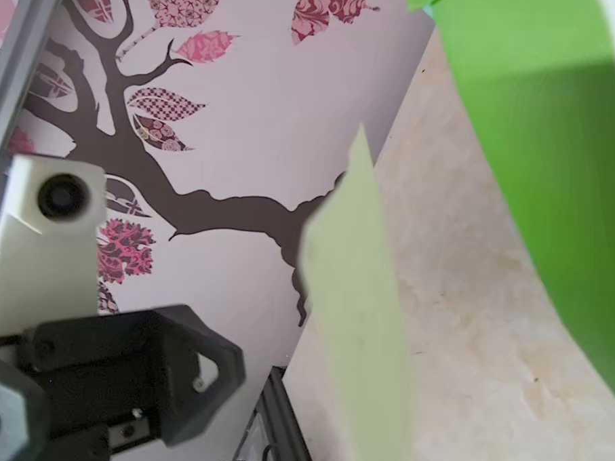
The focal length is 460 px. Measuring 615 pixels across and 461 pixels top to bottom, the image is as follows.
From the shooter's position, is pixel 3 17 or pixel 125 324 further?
pixel 3 17

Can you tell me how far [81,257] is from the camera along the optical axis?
24.9 cm

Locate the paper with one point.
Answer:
[363,308]

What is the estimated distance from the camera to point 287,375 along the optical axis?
73.2 centimetres

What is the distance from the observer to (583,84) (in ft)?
0.308

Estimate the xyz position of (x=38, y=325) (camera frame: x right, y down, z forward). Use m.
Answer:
(-0.112, 0.040, 0.228)

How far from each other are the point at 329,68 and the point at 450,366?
1.576ft

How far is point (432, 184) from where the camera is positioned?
0.527m

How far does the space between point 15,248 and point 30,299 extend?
0.022 metres

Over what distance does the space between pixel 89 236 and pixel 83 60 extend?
1.528 feet

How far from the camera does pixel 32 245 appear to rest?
0.237 metres

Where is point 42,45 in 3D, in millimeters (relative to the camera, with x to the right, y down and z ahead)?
(-290, -196, 612)

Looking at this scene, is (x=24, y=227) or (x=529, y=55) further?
(x=24, y=227)

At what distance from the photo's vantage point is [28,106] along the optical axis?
63.7cm

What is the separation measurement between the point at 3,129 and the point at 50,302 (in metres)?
0.443

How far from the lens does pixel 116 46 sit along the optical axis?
2.122ft

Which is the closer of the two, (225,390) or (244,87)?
(225,390)

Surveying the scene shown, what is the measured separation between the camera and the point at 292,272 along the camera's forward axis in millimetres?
758
